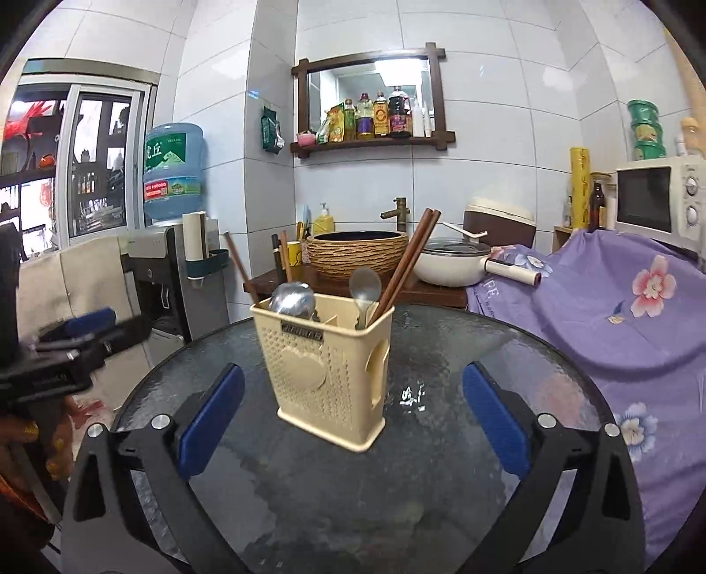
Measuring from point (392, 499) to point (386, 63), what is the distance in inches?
60.33

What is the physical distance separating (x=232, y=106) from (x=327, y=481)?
122.6 cm

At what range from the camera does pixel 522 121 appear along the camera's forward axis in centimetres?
90.8

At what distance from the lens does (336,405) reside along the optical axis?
0.850ft

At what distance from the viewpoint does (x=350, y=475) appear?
0.235 m

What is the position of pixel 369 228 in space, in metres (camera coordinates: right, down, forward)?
(0.077, -0.267, 1.270)

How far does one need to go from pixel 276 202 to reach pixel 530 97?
1339mm

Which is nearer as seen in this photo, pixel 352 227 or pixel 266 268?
pixel 266 268

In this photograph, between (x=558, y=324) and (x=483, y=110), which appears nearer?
(x=558, y=324)

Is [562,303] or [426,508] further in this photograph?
[562,303]

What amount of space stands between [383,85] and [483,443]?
1404 millimetres

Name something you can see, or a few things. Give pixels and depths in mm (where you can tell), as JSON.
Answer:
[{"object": "round glass table", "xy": [433, 476]}, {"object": "white pan", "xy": [449, 264], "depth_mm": 771}, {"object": "purple floral cloth", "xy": [618, 318]}, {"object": "cream perforated utensil holder", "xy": [326, 375], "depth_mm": 249}]

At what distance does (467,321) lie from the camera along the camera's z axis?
23.41 inches

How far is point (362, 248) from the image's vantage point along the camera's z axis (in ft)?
2.838

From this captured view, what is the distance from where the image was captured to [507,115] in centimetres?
92.3

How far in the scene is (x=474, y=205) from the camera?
0.934 metres

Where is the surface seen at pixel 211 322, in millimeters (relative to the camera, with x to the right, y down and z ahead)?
(-599, 159, 1034)

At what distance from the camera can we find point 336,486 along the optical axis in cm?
22.0
